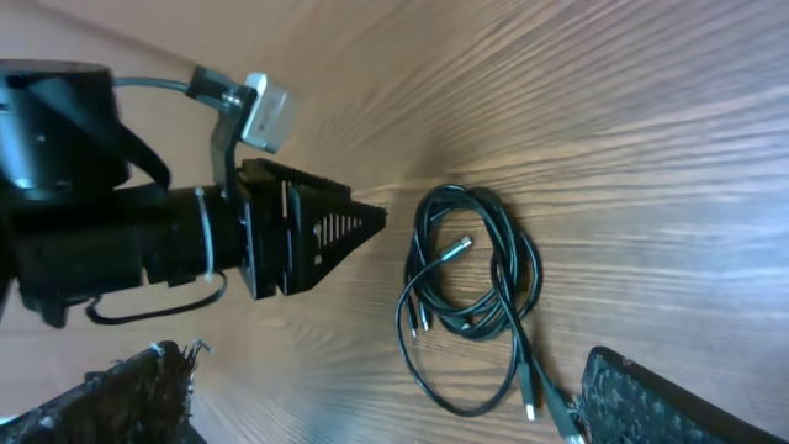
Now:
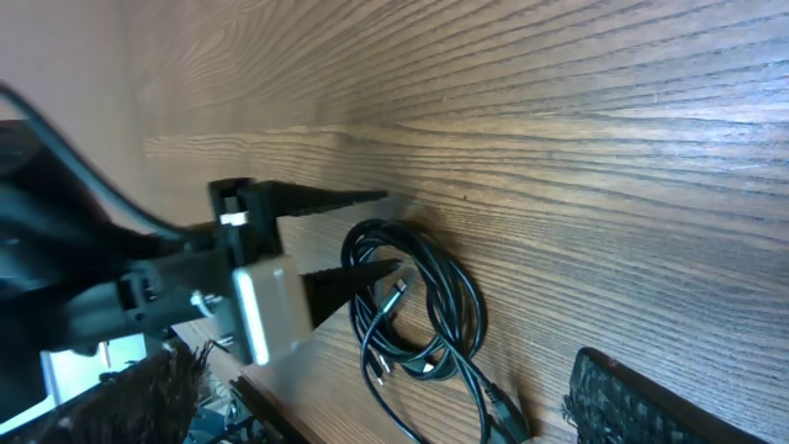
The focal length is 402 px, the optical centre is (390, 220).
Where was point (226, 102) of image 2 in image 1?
hidden
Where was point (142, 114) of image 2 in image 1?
hidden
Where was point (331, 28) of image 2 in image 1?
[389, 115]
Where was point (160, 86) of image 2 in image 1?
hidden
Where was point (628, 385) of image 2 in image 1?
on the gripper
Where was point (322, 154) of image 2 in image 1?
hidden
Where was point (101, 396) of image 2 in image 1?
on the gripper
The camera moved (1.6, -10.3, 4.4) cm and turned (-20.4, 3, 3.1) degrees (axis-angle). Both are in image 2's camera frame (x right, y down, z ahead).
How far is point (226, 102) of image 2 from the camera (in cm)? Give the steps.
Match in image 1: hidden, so can't triangulate
Depth by eye: about 49.8 cm
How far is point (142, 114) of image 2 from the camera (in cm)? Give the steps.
Match in image 1: hidden, so can't triangulate
Depth by eye: about 80.4 cm
